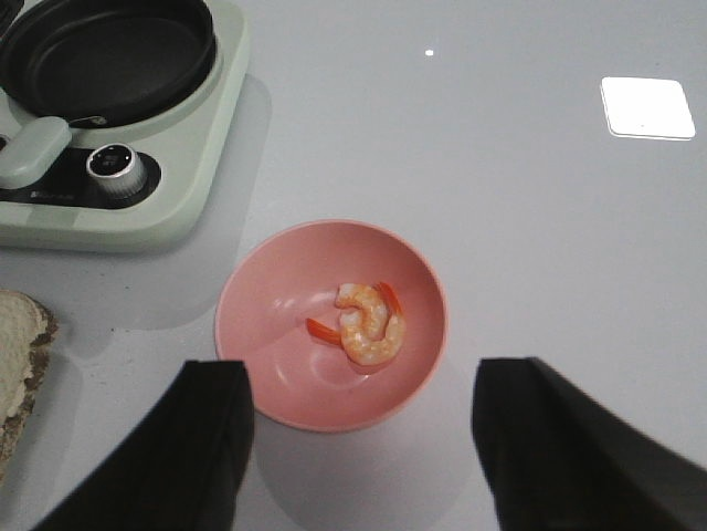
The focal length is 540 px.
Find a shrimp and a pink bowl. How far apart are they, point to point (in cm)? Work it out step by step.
Shrimp: pixel (367, 351), depth ~ 34.6 cm
Pink bowl: pixel (307, 386), depth ~ 34.1 cm
Difference across the image ~ 4.3 cm
Depth difference = 34.6 - 34.1 = 0.5 cm
Total distance = sqrt(difference across the image**2 + depth difference**2) = sqrt(4.3**2 + 0.5**2) = 4.3 cm
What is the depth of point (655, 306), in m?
0.376
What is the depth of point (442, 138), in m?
0.468
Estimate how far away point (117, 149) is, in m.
0.359
